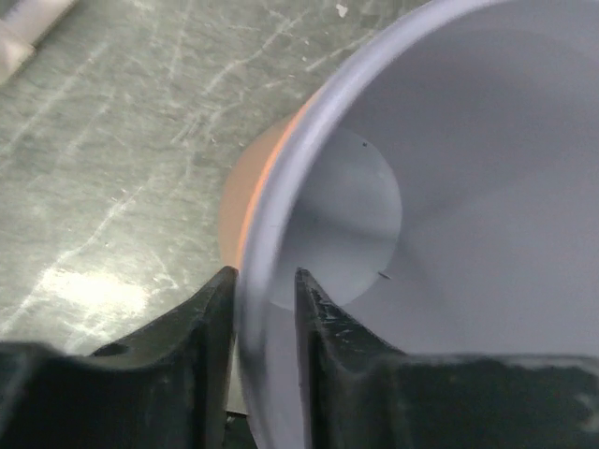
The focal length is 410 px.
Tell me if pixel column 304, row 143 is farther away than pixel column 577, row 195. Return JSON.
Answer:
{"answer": false}
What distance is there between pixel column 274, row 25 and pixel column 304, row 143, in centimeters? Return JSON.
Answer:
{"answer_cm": 31.1}
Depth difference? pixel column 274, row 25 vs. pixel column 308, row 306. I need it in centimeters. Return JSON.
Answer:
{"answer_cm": 28.4}
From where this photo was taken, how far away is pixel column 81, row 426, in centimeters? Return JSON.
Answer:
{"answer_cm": 4.1}
